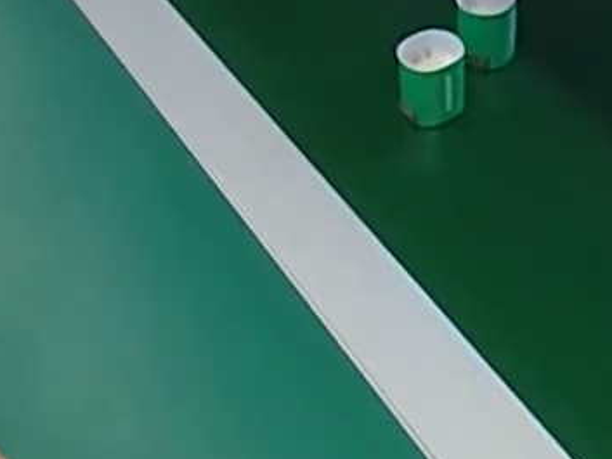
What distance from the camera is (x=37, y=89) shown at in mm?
719

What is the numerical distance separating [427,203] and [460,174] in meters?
0.02

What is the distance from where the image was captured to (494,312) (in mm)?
525

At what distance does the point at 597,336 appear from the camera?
50.7cm

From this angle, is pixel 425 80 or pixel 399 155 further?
pixel 399 155

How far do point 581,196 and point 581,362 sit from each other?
82 millimetres

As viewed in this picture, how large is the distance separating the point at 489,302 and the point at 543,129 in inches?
3.62

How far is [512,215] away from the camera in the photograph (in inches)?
20.79

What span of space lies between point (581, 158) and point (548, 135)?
20mm

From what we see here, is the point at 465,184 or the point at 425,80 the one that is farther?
the point at 465,184

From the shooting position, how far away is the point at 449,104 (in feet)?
1.61

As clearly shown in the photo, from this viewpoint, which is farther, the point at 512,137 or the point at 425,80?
the point at 512,137

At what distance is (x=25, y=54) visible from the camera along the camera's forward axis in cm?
70.0

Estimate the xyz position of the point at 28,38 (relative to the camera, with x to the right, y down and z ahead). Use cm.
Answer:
(-17.8, -12.3, 68.4)

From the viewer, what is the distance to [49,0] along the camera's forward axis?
645 mm

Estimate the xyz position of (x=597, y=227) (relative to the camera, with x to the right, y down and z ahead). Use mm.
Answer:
(144, -1, 516)

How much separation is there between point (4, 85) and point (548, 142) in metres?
0.39

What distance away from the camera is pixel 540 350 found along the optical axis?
516mm

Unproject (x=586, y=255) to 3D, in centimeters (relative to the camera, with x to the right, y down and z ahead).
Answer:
(13.9, 1.3, 51.5)

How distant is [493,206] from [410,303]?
119 millimetres

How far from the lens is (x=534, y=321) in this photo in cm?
51.9
